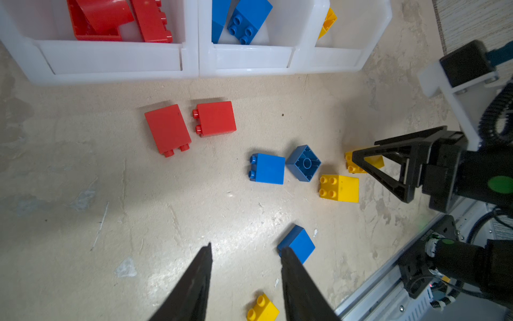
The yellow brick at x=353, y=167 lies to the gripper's right.
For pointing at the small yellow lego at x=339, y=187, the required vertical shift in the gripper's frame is down.
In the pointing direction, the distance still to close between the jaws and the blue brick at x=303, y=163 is 13.7 centimeters.
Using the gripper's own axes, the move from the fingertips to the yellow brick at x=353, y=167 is 16.2 centimeters right, 4.9 centimeters down and 17.1 centimeters forward.
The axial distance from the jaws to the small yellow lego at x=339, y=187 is 13.0 centimeters.
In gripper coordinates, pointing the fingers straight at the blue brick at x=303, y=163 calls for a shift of 7.3 centimeters right and 2.3 centimeters down.
